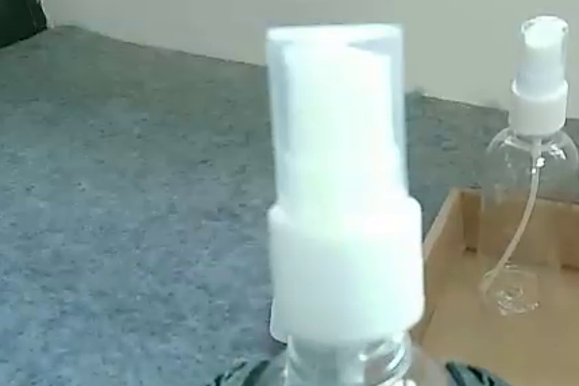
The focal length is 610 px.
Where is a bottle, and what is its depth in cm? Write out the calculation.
Position in the image: (529, 176)
Opposite edges: (484, 161), (576, 171)
Apparent size = sqrt((576 - 484)**2 + (171 - 161)**2) = 93 px
Real size ~ 4.0 cm
Distance = focal length * real size / apparent size = 610 * 4.0 / 93 = 26.2 cm
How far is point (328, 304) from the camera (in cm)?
8.5
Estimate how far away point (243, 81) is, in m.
0.546
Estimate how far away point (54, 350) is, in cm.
31.1
